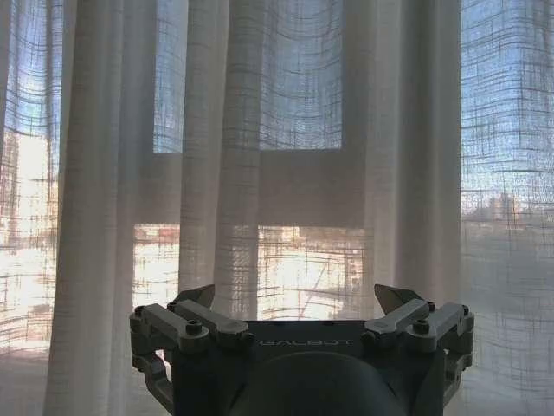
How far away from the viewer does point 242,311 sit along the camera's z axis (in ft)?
1.664

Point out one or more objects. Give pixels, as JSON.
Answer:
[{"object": "dark window frame bar", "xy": [303, 184]}, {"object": "curtains", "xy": [243, 173]}]
